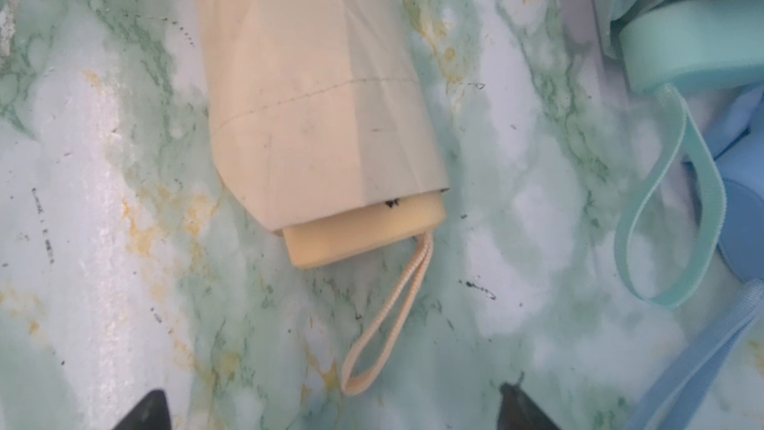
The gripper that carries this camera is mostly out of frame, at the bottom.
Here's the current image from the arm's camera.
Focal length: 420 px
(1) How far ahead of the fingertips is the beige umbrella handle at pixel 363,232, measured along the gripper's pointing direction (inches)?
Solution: 1.5in
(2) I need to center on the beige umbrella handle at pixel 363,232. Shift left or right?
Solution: right
